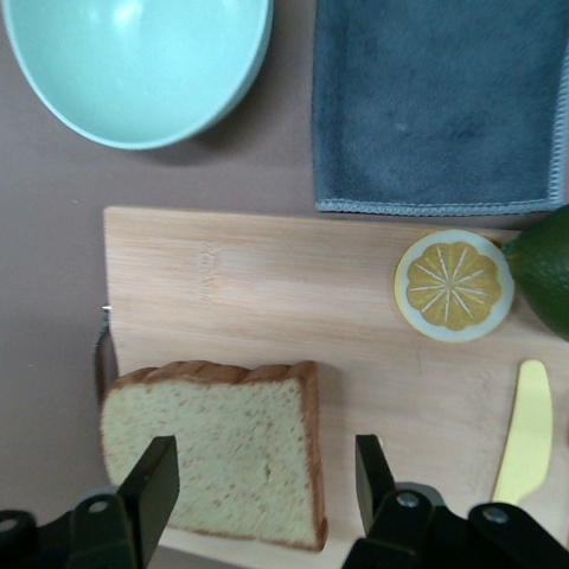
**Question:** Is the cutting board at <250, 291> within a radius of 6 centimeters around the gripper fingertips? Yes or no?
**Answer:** No.

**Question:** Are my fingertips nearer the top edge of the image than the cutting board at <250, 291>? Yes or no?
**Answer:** No.

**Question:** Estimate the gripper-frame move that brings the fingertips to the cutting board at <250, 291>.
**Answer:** Left 1.5 centimeters, then up 4.5 centimeters, then forward 10.6 centimeters.

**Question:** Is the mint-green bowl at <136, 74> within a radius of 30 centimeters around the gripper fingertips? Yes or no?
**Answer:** Yes.

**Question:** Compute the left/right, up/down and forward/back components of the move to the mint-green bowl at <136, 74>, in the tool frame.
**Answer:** Left 7.6 centimeters, then up 16.5 centimeters, then forward 10.5 centimeters.

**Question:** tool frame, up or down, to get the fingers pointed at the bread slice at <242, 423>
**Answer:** Down.

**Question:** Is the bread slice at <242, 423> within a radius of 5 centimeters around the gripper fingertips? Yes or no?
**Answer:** No.

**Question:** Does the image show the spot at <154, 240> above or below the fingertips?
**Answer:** Above.

